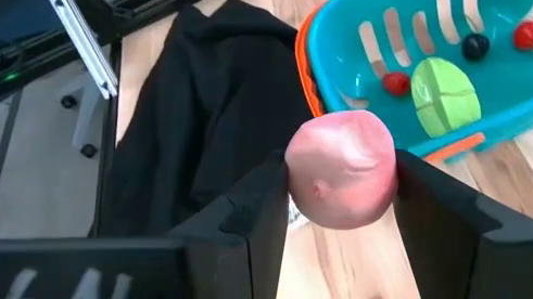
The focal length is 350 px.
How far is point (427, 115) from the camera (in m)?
0.292
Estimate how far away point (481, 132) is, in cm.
20.6
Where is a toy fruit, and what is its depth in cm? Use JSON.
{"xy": [529, 34], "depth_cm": 31.1}
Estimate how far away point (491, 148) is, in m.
0.294
